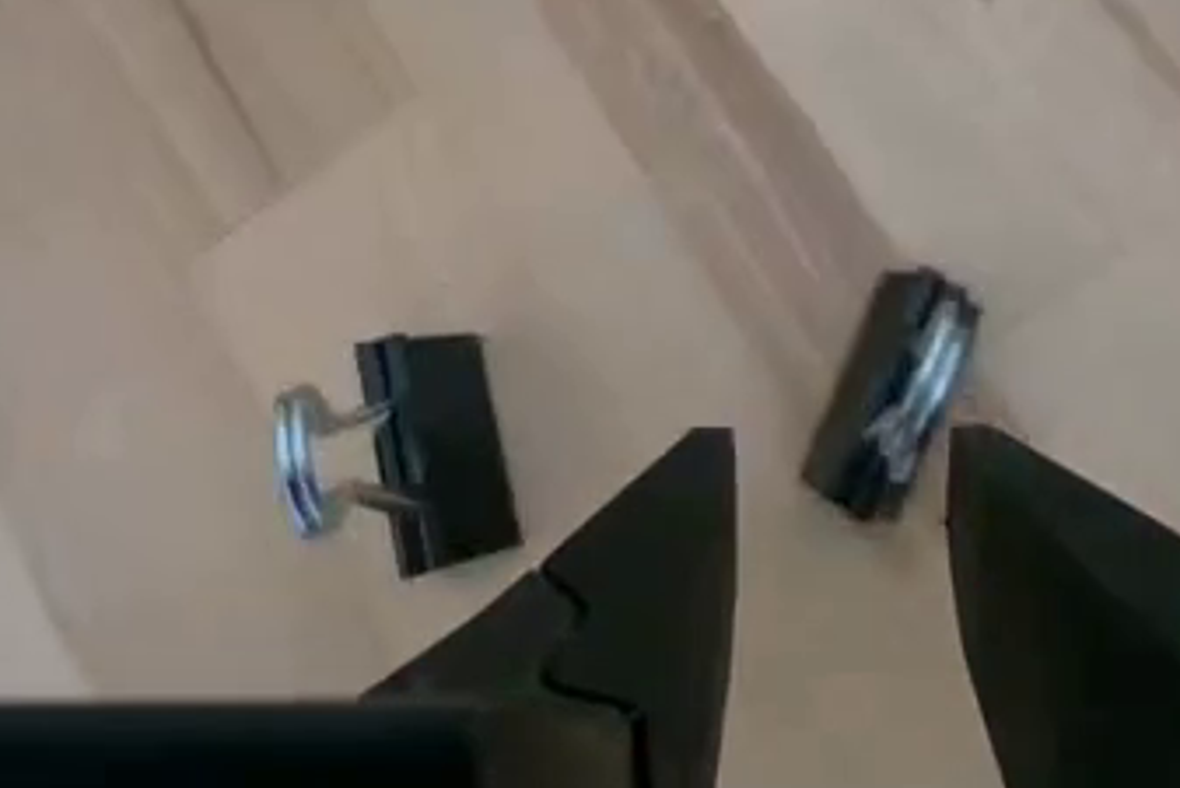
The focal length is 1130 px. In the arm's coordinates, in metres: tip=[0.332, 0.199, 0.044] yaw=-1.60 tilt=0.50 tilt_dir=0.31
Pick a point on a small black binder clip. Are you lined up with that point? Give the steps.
Small black binder clip: pixel (887, 401)
Going straight down, the gripper lands at: (861, 452)
Gap right in the image: about 0.003 m
Gap up in the image: about 0.006 m
Image right, in the arm's axes = (cos(yaw), sin(yaw)) = (cos(-1.60), sin(-1.60)) = (-0.029, -1.000)
Image up, in the arm's axes = (-sin(yaw), cos(yaw)) = (1.000, -0.029)
Move = gap right * image right + gap up * image up = 0.003 * (-0.029, -1.000) + 0.006 * (1.000, -0.029) = (0.006, -0.003) m
New position = tip + move = (0.332, 0.199) + (0.006, -0.003) = (0.338, 0.196) m
Length of the move = sqrt(0.006^2 + (-0.003)^2) = 0.007 m
Lined up (within 0.02 m)? 0.007 < 0.02, so yes
